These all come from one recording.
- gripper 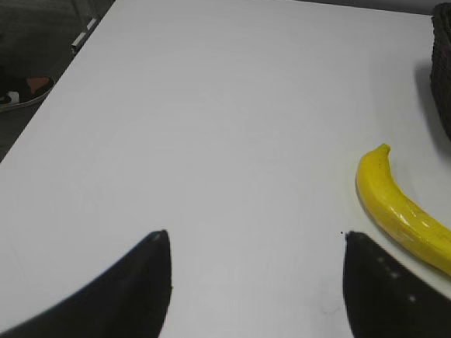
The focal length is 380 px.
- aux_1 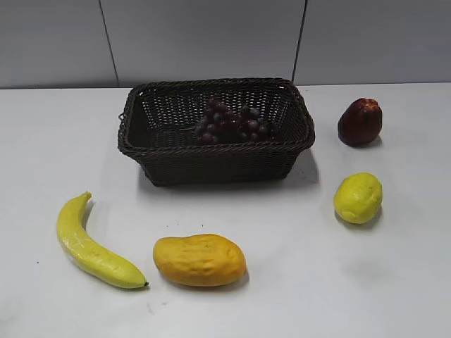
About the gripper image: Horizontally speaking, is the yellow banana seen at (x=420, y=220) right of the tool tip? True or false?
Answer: True
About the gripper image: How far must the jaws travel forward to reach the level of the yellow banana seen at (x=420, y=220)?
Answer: 217 millimetres
